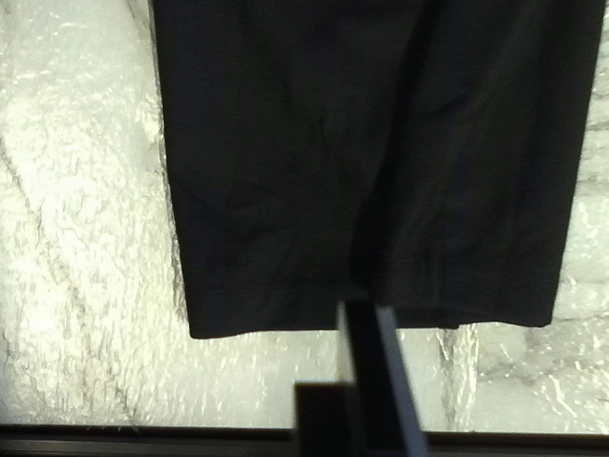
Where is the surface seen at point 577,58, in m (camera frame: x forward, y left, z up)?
(0.452, -0.122, 0.075)

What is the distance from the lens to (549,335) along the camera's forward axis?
488mm

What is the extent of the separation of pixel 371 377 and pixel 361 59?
34.6 centimetres

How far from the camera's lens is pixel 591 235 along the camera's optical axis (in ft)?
1.564

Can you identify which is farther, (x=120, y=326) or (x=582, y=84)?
(x=120, y=326)

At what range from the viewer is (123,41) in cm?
46.5

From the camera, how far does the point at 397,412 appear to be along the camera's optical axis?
120 millimetres

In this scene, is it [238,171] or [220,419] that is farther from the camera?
[220,419]

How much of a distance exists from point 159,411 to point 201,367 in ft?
0.116

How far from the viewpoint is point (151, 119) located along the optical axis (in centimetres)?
47.3

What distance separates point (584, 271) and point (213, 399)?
7.84 inches

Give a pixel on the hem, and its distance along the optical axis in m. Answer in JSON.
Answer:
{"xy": [255, 321], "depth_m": 0.482}

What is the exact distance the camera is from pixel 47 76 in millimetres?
470

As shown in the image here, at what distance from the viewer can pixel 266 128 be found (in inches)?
18.38

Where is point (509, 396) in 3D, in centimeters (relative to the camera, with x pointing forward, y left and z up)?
(49.6, -10.6, -8.7)

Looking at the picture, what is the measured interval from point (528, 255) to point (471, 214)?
3.5cm

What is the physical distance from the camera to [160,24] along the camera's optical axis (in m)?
0.454
